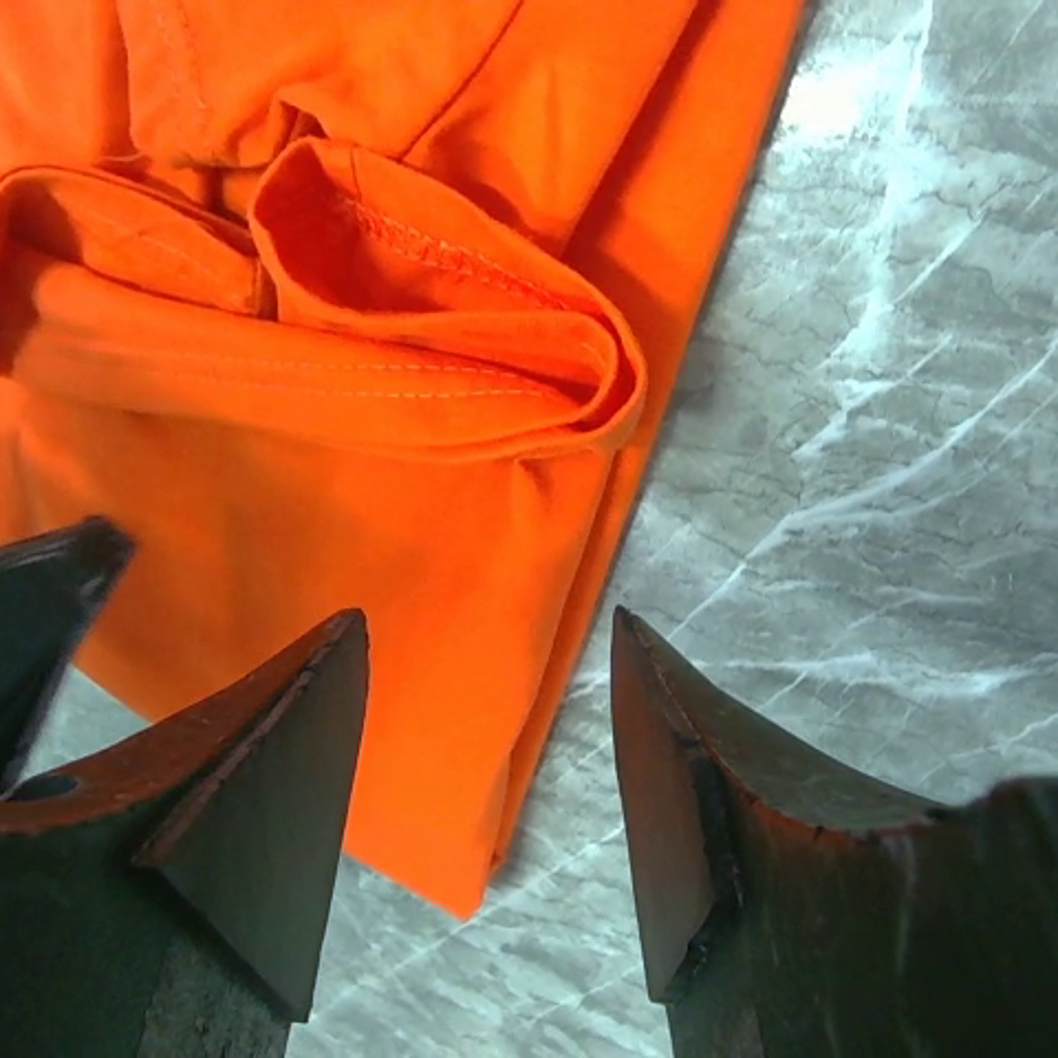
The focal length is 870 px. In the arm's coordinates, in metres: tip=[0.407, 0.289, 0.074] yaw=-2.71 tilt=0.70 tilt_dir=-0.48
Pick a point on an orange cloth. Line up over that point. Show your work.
Orange cloth: at (325, 287)
Going straight down, the gripper lands at: (587, 550)
Offset right in the image ≈ -0.050 m
Offset up in the image ≈ 0.054 m
Image right, in the arm's axes = (cos(yaw), sin(yaw)) = (cos(-2.71), sin(-2.71)) = (-0.908, -0.418)
Image up, in the arm's axes = (-sin(yaw), cos(yaw)) = (0.418, -0.908)
Move = offset right · image right + offset up · image up = -0.050 · (-0.908, -0.418) + 0.054 · (0.418, -0.908) = (0.068, -0.028) m
Goal = tip + move = (0.407, 0.289) + (0.068, -0.028) = (0.475, 0.261) m
Distance to move = √(0.068² + (-0.028)²) = 0.074 m
Lined up before moving (within 0.02 m)? 0.074 ≥ 0.02, so no
